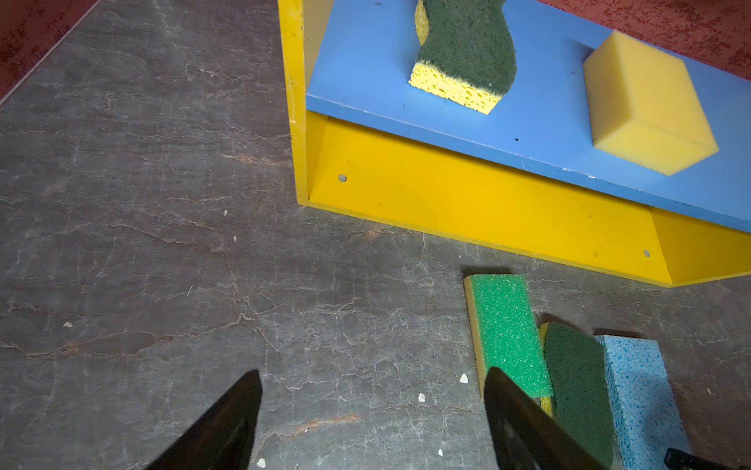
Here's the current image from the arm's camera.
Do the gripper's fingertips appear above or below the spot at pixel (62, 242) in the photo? In the photo, the gripper's fingertips are below the spot at pixel (62, 242).
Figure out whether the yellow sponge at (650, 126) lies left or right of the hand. That's right.
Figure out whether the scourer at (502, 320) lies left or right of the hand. That's right.
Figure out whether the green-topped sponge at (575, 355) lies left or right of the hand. That's right.
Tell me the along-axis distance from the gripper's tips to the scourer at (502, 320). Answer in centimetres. 14.4 cm or so.
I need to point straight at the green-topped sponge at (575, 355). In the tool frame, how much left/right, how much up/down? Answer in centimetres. Shift 21.2 cm right and 14.0 cm down.
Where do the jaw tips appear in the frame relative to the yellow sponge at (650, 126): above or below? In the frame, the jaw tips are below the yellow sponge at (650, 126).
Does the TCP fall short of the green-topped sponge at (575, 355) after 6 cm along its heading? Yes.
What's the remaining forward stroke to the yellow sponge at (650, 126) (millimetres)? Approx. 133 mm.
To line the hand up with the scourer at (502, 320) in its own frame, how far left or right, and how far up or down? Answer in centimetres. Go 13.6 cm right and 11.1 cm down.
